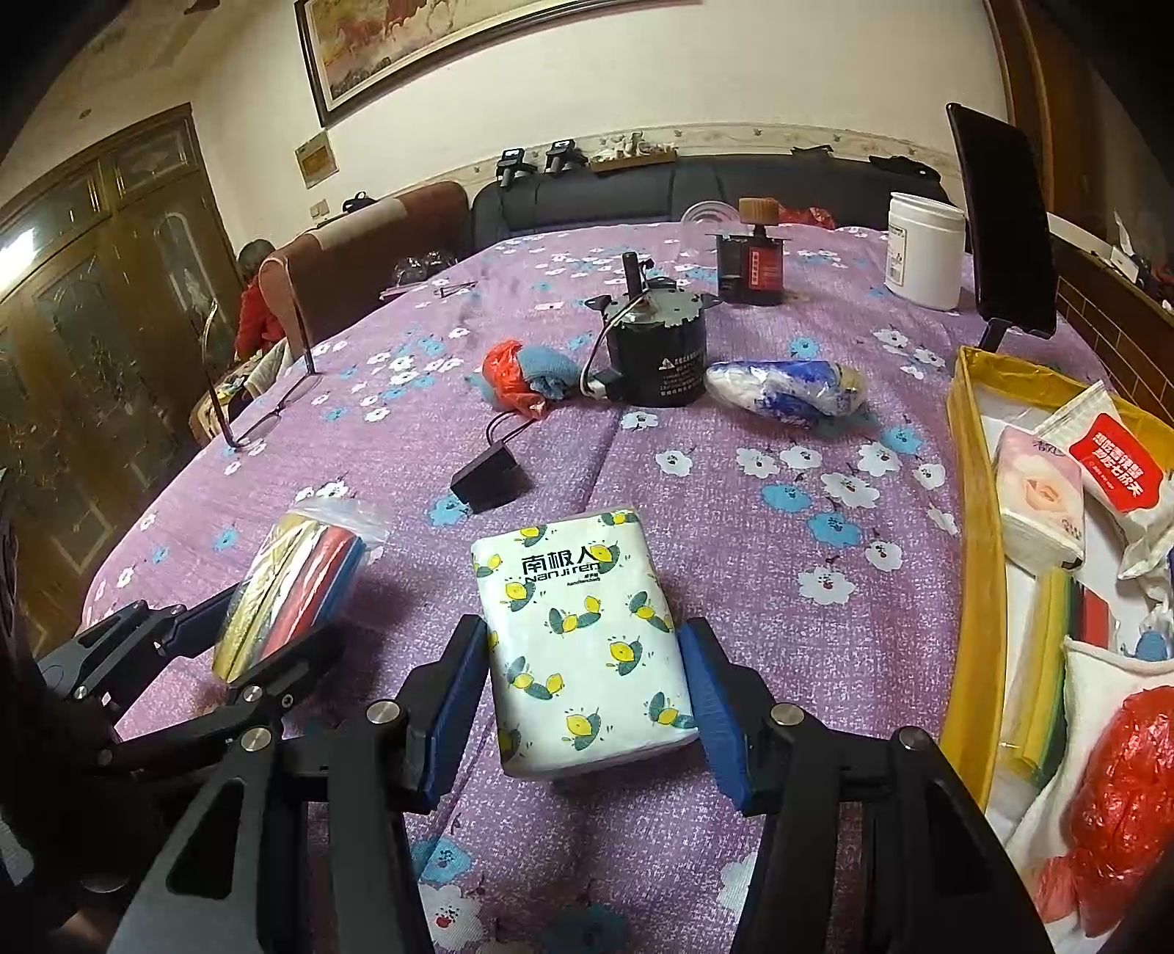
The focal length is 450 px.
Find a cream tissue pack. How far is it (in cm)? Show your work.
Position in the image: (585, 654)
Edge pixels: (490, 663), (673, 625)
Apparent size = sqrt((673 - 490)**2 + (663 - 625)**2) = 187 px
True size ~ 4.9 cm
Distance from the camera = focal length * true size / apparent size = 450 * 4.9 / 187 = 11.8 cm
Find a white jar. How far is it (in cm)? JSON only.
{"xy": [935, 282], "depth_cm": 28.6}
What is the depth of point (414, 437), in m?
0.277
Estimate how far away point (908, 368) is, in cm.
23.6
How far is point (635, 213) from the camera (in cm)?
128.8
